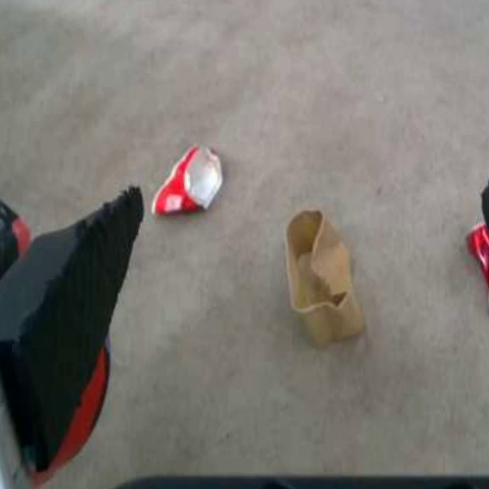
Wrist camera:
* **the red-white snack wrapper @ (192, 185) width (cm):** 9.7
* **camera-to-red-white snack wrapper @ (192, 185) distance (cm):** 81.3
